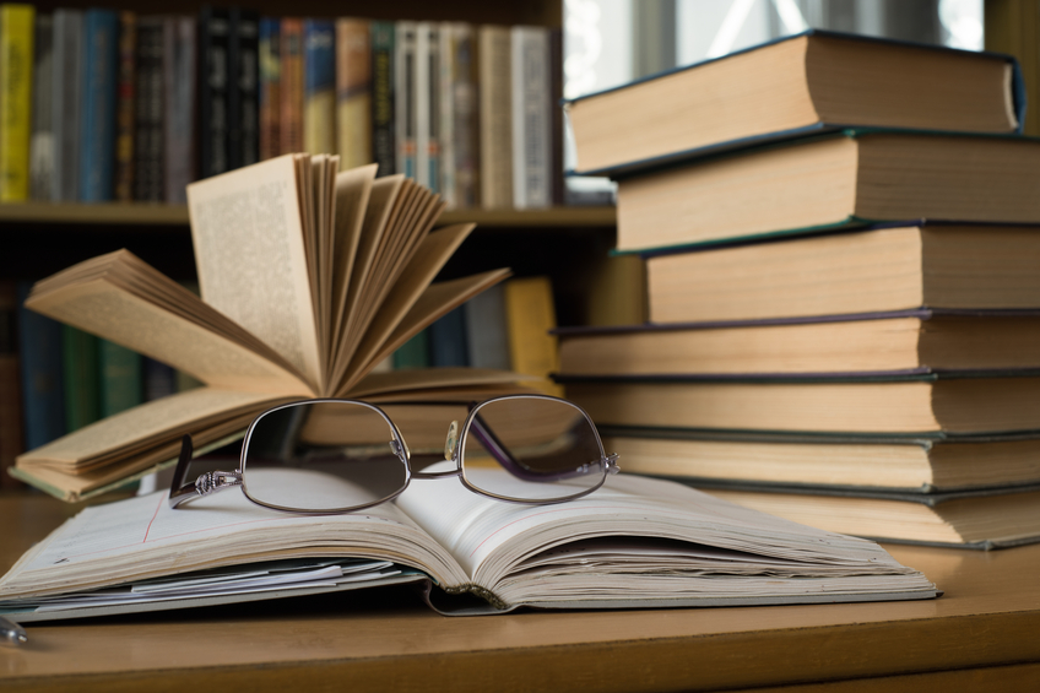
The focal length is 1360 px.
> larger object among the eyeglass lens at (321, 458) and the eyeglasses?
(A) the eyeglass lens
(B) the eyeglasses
(B)
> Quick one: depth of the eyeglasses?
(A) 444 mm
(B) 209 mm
(A)
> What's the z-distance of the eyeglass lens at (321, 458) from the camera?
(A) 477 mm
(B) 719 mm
(A)
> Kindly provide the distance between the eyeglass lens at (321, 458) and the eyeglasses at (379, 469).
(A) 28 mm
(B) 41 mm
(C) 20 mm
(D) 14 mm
(B)
